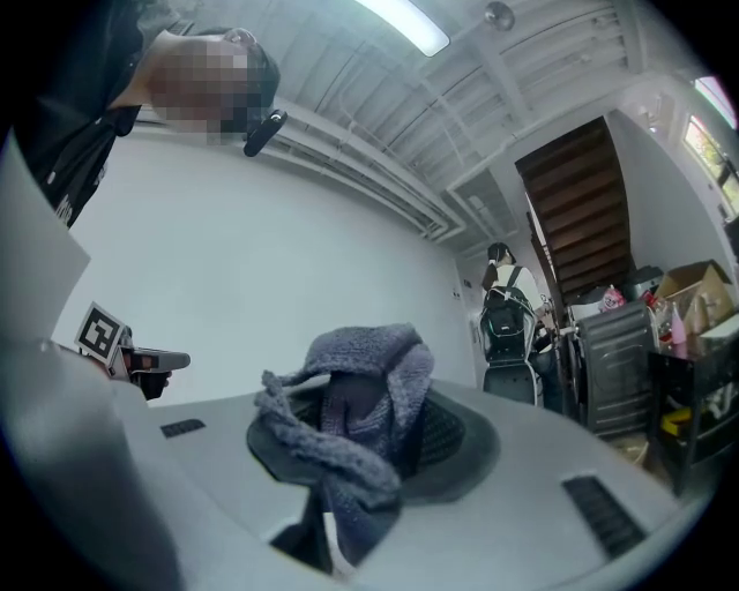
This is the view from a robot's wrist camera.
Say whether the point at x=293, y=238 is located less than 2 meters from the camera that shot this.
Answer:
yep
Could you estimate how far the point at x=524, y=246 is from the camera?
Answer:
2.6 meters or so.
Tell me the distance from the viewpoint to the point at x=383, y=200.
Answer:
It's about 1.5 meters away.
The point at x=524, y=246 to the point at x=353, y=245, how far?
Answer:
roughly 3.2 meters
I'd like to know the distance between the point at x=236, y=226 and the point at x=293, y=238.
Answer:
Estimated: 0.4 meters.
